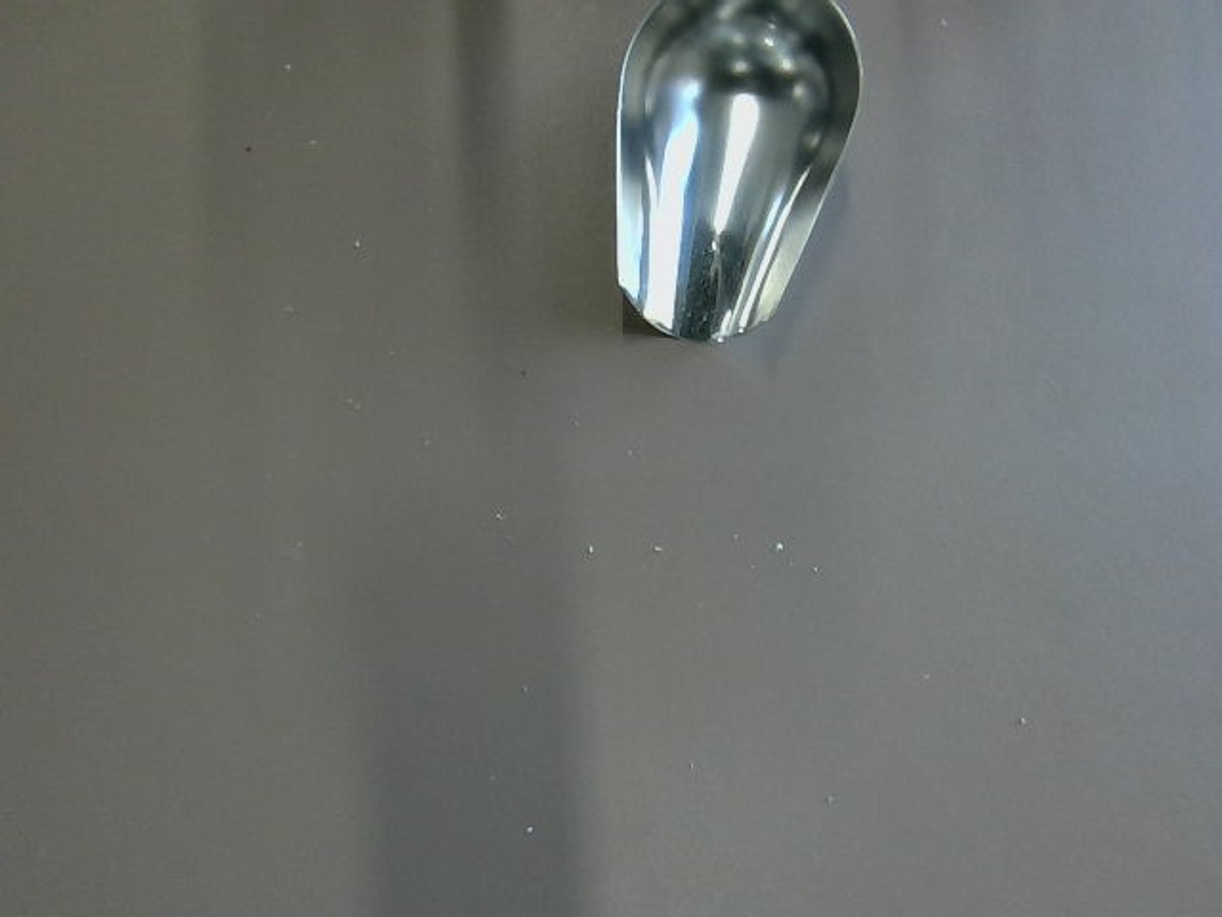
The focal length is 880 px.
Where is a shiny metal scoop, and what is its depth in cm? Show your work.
Pixel: (739, 90)
Endpoints: (619, 166), (833, 171)
Span in the image = sqrt((833 - 619)^2 + (171 - 166)^2) = 214 px
Actual span: about 8.7 cm
Distance = focal length * actual span / span in the image = 880 * 8.7 / 214 = 35.8 cm
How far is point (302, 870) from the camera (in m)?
0.374
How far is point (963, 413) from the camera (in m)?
0.377
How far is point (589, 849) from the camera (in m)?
0.368
